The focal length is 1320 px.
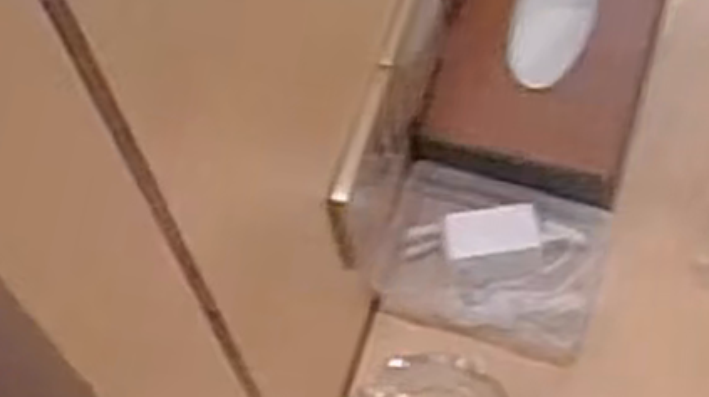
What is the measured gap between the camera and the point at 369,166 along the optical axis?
2.273 feet

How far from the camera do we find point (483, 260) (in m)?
0.776

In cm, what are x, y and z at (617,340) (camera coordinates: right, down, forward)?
(15.7, 8.6, 78.1)

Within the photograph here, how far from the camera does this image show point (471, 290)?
78.4 centimetres

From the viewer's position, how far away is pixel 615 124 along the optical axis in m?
0.787

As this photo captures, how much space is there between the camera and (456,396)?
74.7 centimetres

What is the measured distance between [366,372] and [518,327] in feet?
0.316

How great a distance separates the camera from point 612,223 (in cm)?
80.2

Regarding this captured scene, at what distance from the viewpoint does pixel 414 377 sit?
29.58 inches

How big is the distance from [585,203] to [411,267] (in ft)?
0.365

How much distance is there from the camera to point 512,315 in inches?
30.17

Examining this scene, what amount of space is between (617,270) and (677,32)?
17.7cm

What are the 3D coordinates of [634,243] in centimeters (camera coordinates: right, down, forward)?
(17.0, 2.8, 79.2)

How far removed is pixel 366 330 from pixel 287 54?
0.561 feet

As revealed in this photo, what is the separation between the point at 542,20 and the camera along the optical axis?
81.8 centimetres

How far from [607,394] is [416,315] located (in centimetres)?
12.2

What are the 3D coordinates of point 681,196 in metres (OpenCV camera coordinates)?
(0.200, -0.001, 0.792)

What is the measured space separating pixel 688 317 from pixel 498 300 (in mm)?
114
